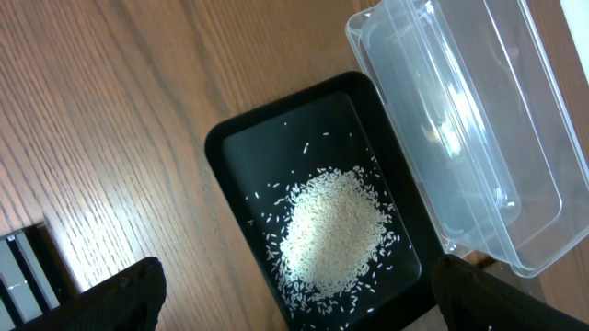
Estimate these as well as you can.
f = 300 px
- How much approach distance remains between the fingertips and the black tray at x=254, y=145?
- 8.6 in
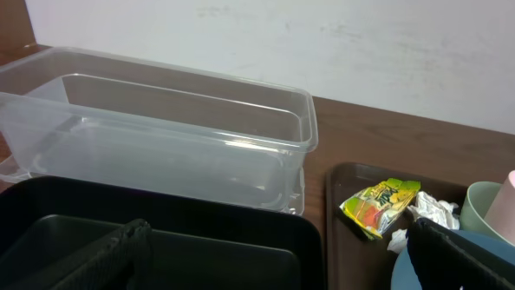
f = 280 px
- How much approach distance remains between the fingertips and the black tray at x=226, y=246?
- 4.7 in
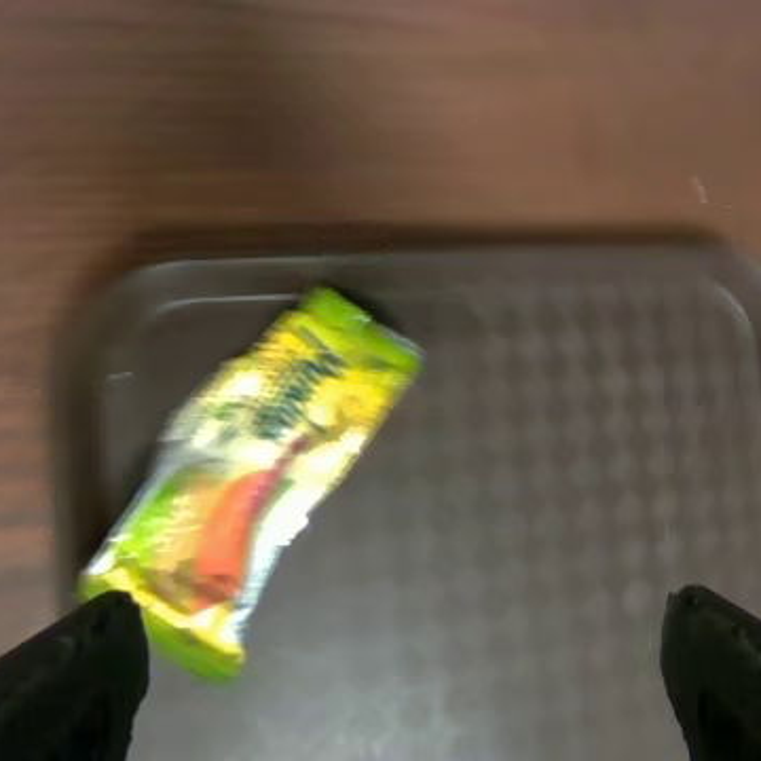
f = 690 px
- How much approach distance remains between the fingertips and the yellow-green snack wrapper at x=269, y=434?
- 5.2 in
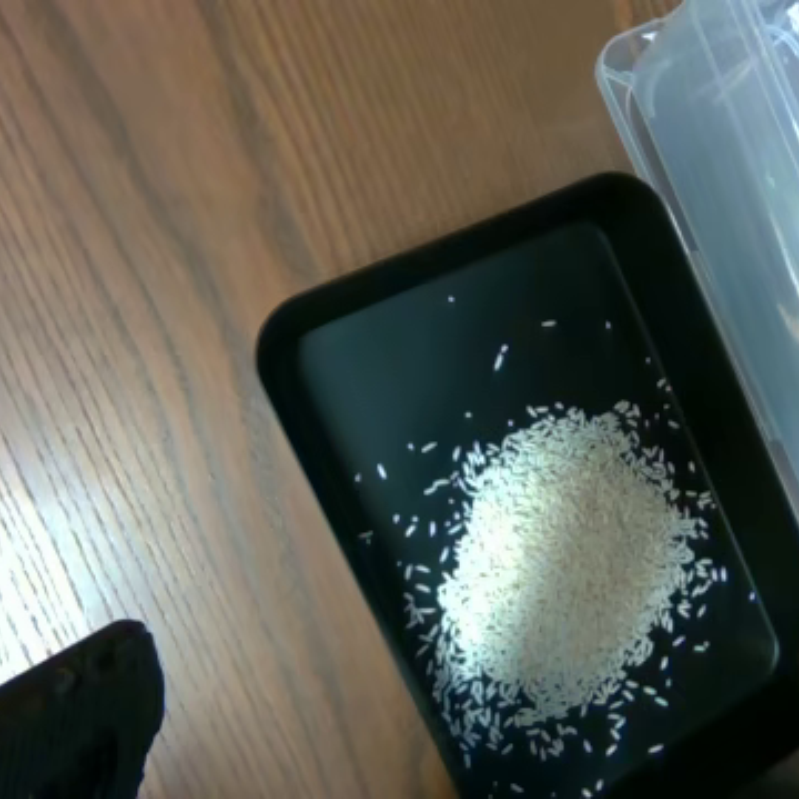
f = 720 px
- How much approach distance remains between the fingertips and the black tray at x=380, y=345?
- 8.7 in
